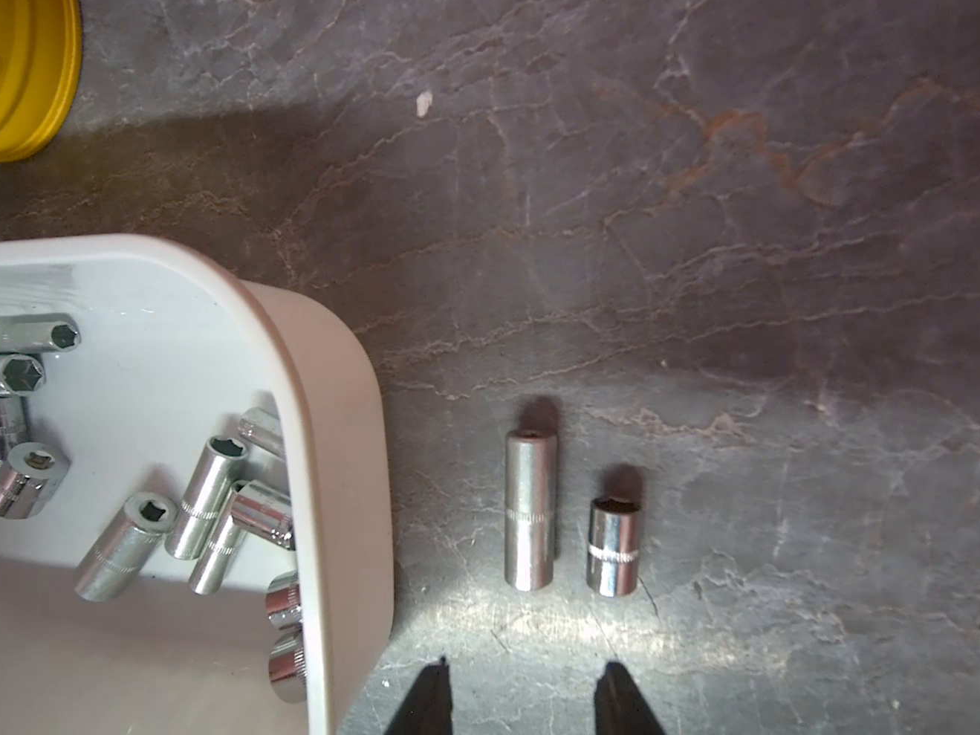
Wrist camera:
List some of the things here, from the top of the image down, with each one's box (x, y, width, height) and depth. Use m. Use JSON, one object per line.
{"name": "silver metal socket", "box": [238, 407, 47, 52], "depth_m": 0.193}
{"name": "silver metal socket", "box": [504, 430, 53, 162], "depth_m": 0.159}
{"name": "silver metal socket", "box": [166, 436, 81, 124], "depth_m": 0.191}
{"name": "silver metal socket", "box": [189, 479, 59, 116], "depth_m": 0.202}
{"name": "silver metal socket", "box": [228, 481, 67, 69], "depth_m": 0.188}
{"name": "silver metal socket", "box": [74, 491, 104, 111], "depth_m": 0.200}
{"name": "silver metal socket", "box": [586, 497, 55, 101], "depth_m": 0.156}
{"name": "silver metal socket", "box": [265, 571, 37, 58], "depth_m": 0.185}
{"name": "silver metal socket", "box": [268, 626, 39, 78], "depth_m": 0.184}

